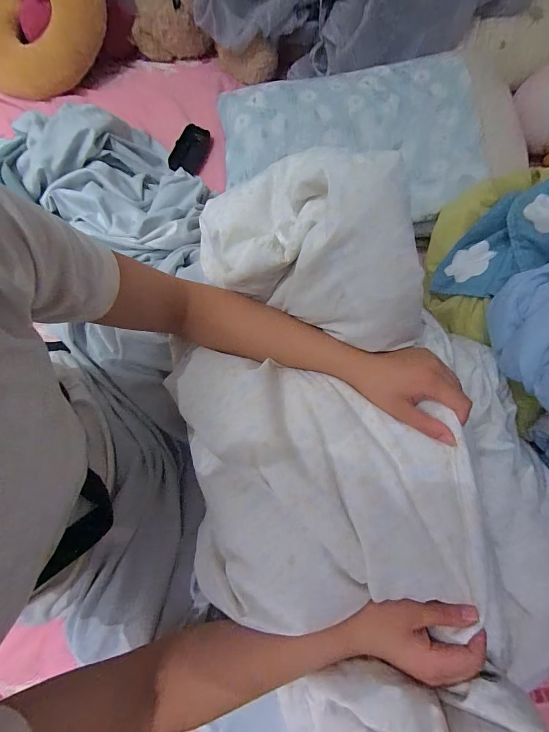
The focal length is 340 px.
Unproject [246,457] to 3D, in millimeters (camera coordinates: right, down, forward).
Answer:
(-26, 84, 317)

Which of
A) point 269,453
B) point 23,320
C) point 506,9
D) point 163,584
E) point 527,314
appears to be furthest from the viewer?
point 506,9

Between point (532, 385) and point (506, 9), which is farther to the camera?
point (506, 9)

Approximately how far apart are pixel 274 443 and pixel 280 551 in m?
0.101

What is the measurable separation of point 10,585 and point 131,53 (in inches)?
41.45

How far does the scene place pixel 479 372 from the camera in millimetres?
419

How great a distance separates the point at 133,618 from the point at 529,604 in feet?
1.540

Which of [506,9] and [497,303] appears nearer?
[497,303]

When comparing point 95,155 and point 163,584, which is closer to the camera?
point 163,584

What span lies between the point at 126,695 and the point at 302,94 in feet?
2.683

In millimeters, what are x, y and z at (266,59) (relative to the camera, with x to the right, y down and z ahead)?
(-18, -644, 714)

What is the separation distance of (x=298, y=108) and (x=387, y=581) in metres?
0.698

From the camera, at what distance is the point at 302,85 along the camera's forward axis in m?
0.609

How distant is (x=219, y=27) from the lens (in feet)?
2.210

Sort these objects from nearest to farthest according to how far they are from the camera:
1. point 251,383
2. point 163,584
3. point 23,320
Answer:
point 23,320, point 251,383, point 163,584

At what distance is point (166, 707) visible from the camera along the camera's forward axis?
12.10 inches

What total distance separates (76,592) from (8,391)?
0.949 feet

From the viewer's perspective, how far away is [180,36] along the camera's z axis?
73.2 cm

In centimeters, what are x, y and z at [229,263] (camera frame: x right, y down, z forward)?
(-5.2, -11.7, 39.3)

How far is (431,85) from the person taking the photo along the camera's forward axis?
0.566m

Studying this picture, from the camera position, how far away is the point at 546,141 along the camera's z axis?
0.614 metres

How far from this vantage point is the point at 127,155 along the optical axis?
1.994 ft

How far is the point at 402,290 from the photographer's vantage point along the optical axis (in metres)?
0.315
